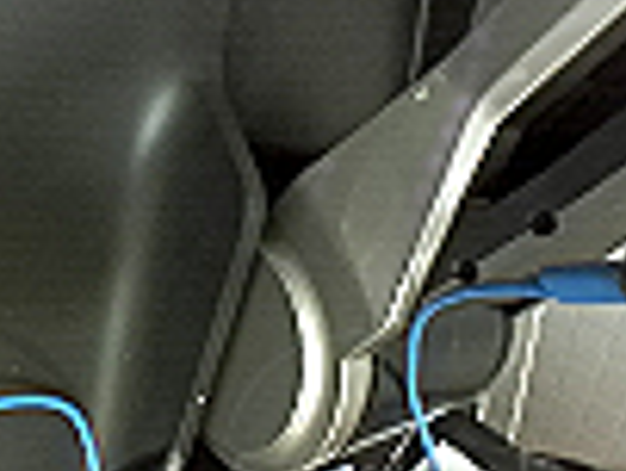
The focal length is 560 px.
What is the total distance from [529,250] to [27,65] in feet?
0.634

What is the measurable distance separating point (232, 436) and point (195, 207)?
109 millimetres

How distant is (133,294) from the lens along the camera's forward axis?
0.793 feet

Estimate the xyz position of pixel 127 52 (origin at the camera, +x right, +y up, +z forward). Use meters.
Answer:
(-0.074, 0.073, 0.215)

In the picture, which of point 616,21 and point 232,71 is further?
point 232,71

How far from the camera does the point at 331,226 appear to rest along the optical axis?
0.756 ft

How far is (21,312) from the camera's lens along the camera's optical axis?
214 millimetres

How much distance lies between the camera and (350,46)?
336 millimetres

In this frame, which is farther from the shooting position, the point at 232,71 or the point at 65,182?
the point at 232,71

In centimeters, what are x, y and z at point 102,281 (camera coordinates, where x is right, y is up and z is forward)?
(-9.3, -2.1, 23.5)

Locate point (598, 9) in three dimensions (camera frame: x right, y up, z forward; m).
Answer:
(0.090, 0.072, 0.193)

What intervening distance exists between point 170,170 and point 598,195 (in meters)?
0.160

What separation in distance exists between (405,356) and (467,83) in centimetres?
11.3

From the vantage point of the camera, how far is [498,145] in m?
0.222

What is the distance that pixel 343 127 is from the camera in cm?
35.4

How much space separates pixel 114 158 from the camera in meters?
0.224

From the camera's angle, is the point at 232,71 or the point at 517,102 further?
the point at 232,71

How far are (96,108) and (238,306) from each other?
0.345 feet

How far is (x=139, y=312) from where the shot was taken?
0.244 m

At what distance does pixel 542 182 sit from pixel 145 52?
15.7 centimetres

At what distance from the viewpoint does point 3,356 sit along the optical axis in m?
0.213
